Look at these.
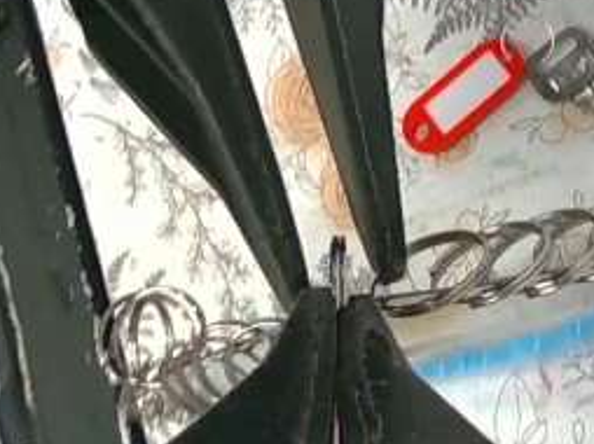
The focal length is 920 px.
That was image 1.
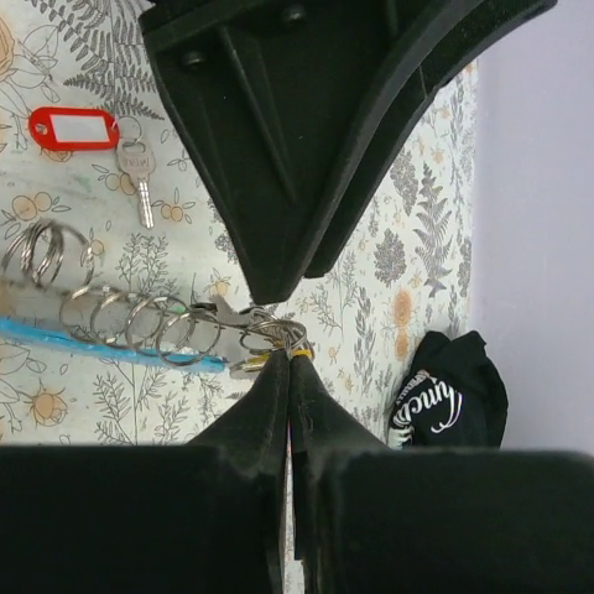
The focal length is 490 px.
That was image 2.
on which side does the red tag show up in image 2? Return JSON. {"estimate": "left"}
